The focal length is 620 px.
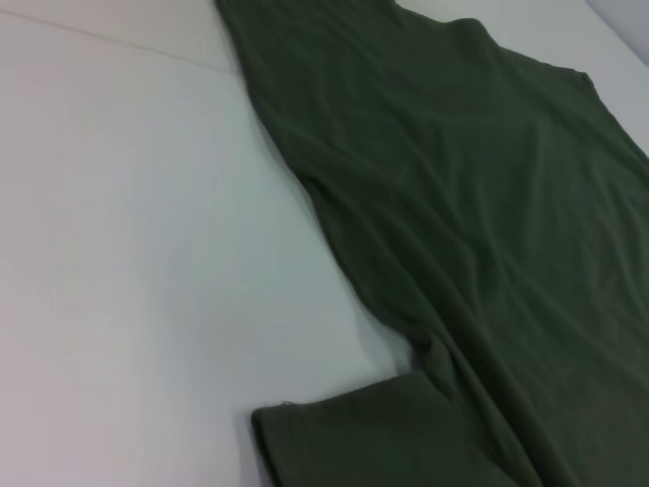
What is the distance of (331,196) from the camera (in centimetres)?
34.4

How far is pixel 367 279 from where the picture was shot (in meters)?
0.31

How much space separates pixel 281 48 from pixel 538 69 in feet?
1.24

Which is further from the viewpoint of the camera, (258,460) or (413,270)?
(413,270)

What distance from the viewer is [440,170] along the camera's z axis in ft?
1.40

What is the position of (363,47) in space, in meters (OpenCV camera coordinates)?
(0.037, -0.164, 0.506)

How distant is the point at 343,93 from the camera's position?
435 mm

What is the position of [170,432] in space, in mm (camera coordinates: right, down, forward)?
(-51, 64, 217)

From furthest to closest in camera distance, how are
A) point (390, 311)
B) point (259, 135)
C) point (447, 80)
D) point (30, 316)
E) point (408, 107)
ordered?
point (447, 80)
point (408, 107)
point (259, 135)
point (390, 311)
point (30, 316)

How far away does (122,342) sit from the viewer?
0.754 ft

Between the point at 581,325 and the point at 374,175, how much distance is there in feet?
0.51

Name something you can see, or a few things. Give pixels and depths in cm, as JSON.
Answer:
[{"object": "sleeve", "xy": [355, 436], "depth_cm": 24.8}]

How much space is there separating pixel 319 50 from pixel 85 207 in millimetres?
258

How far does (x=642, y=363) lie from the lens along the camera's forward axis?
1.257ft

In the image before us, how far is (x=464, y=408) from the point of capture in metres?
0.28

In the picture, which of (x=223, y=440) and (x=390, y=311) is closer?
(x=223, y=440)

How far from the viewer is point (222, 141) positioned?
1.113 feet

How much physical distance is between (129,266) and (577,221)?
36.1 centimetres
